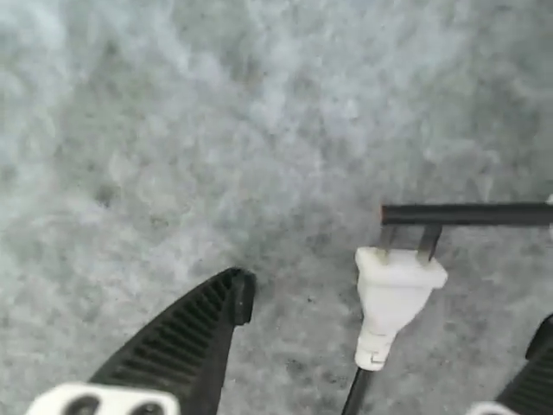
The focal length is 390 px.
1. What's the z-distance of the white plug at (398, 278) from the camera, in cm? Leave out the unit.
11
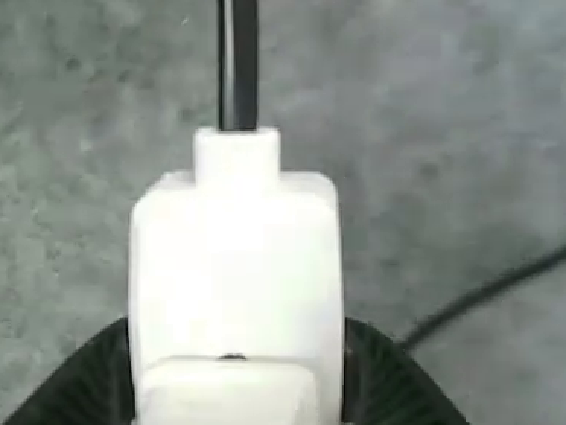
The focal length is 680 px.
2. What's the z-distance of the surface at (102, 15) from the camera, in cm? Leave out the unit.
16
